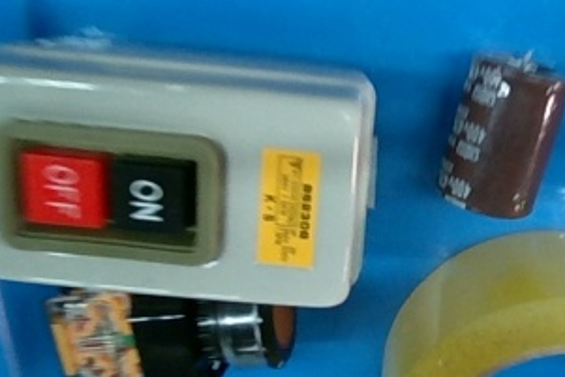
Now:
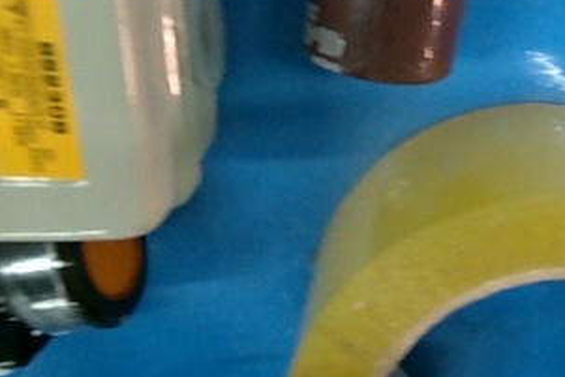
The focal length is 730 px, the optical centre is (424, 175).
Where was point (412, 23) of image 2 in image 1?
[514, 183]
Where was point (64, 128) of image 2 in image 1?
[306, 235]
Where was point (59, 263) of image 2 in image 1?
[259, 319]
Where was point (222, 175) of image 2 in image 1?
hidden
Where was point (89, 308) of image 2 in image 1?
[270, 352]
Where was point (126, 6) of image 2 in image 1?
[355, 165]
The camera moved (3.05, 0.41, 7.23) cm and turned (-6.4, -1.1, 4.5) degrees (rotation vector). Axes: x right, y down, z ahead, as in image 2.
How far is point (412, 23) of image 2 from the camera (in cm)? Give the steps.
In image 1: (514, 183)
Lens distortion: small
Without the rotation = (514, 183) rotated by (6.4, 1.1, -4.5) degrees = (526, 93)
Parallax in x = 526 - 412 = 114 px
Pixels from centre = 526 - 424 = 102 px
Depth = (focal length · move right - pixels from centre · move ahead) / parallax = (730 · 3.05 - 102 · 7.23) / 114 = (2226.5 - 737.46) / 114 = 1489.04 / 114 = 13.1 cm
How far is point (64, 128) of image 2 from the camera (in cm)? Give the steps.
In image 1: (306, 235)
Lens distortion: small
Without the rotation = (306, 235) rotated by (6.4, 1.1, -4.5) degrees = (323, 162)
Parallax in x = 323 - 64 = 259 px
Pixels from centre = 323 - 424 = -101 px
Depth = (focal length · move right - pixels from centre · move ahead) / parallax = (730 · 3.05 - (-101) · 7.23) / 259 = (2226.5 - (-730.23)) / 259 = 2956.73 / 259 = 11.4 cm
